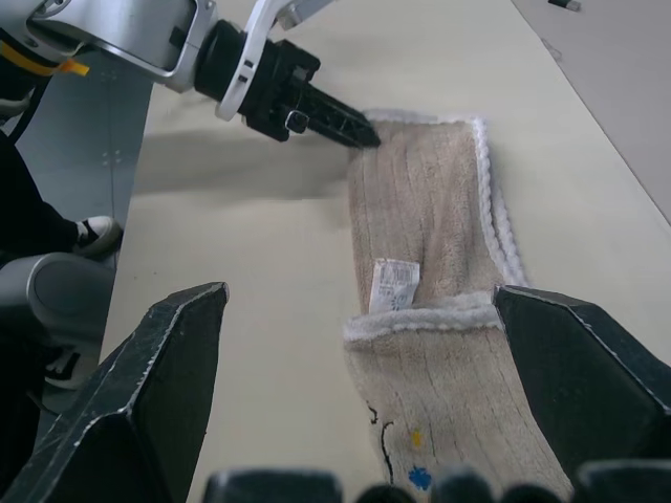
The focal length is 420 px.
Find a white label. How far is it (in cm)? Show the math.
Position in the image: (396, 284)
Edge pixels: (371, 285), (415, 290)
Size in pixels = sqrt((415 - 371)^2 + (290 - 285)^2) = 44 px
Actual size ≈ 2.7 cm
Distance from the camera = focal length * actual size / size in pixels = 420 * 2.7 / 44 = 25.8 cm
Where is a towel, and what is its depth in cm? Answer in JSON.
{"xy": [420, 198], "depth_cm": 29.3}
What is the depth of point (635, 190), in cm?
31.0
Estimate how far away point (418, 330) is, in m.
0.240
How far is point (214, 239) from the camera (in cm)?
27.7
